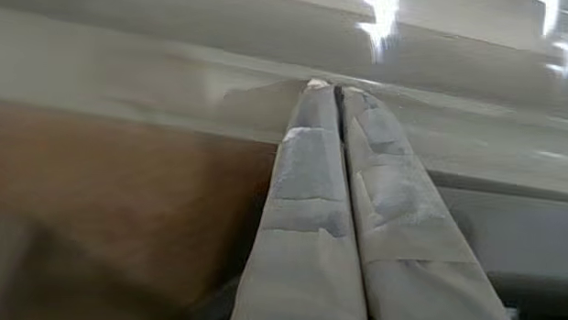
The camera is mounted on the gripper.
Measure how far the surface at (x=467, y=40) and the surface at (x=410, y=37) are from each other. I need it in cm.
3.3 centimetres.

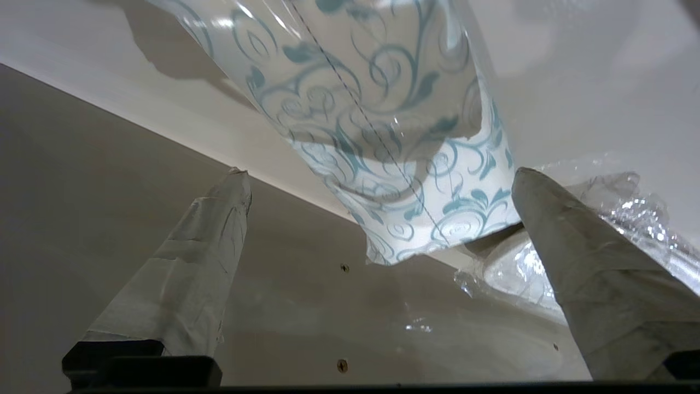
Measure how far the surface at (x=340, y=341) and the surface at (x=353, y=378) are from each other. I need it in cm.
2.3 centimetres.

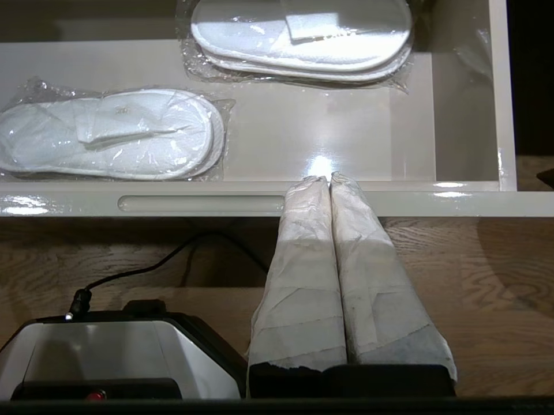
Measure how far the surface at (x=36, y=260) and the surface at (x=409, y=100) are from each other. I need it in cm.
88.1 centimetres.

